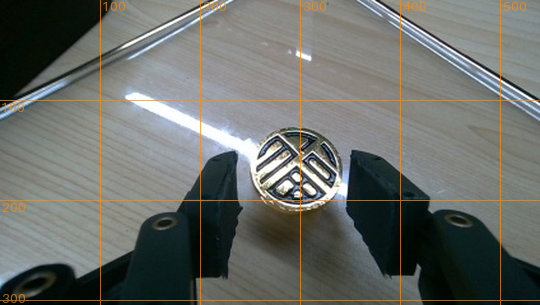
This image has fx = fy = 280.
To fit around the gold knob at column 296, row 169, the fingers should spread 1.2 inches.
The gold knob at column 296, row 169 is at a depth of 3.6 inches.
